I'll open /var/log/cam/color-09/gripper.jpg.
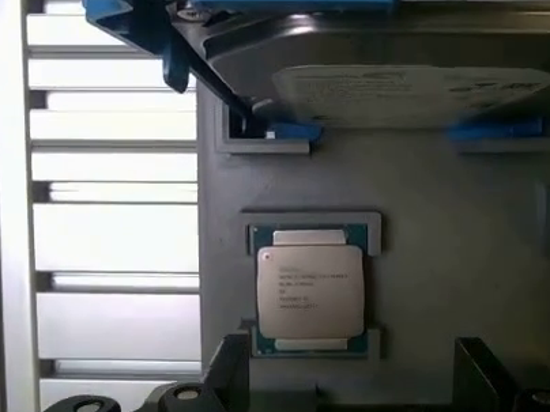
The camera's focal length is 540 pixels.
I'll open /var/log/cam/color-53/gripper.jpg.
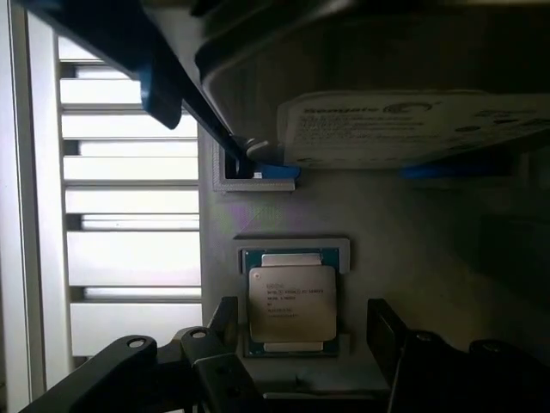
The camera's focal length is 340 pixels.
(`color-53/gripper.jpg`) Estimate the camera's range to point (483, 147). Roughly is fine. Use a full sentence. The camera is separated from point (483, 147) by 4 inches.
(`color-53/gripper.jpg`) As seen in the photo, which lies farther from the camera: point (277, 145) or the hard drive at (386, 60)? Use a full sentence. Of point (277, 145) and the hard drive at (386, 60), the camera is farther from point (277, 145).
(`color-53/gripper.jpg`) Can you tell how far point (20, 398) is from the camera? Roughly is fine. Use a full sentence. From the lens, point (20, 398) is about 7 inches away.
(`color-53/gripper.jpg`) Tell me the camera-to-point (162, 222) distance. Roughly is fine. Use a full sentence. The z-distance from the camera to point (162, 222) is 7 inches.
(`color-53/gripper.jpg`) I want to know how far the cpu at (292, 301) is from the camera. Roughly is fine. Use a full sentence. The z-distance from the camera to the cpu at (292, 301) is 6 inches.
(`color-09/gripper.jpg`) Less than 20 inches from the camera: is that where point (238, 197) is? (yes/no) yes
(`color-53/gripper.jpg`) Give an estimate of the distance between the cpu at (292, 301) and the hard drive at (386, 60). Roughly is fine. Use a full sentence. The real-world distance between the cpu at (292, 301) and the hard drive at (386, 60) is approximately 5 inches.
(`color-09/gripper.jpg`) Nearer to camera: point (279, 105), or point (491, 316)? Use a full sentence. Comparing how far point (279, 105) and point (491, 316) are from the camera, the nearer is point (279, 105).
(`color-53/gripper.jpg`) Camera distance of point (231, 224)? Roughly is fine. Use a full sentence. Point (231, 224) is at a depth of 7 inches.
